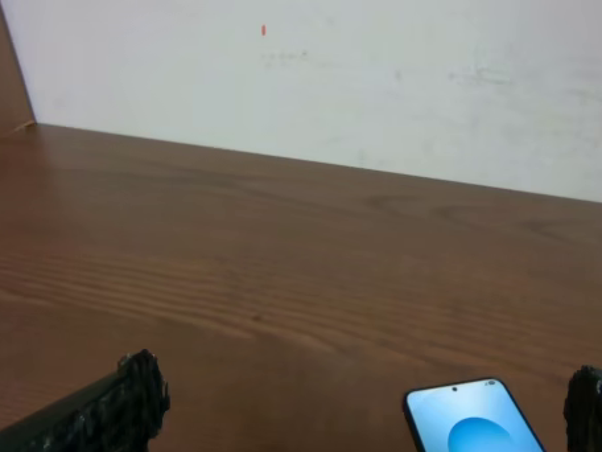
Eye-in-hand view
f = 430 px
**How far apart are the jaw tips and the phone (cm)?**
20.3 centimeters

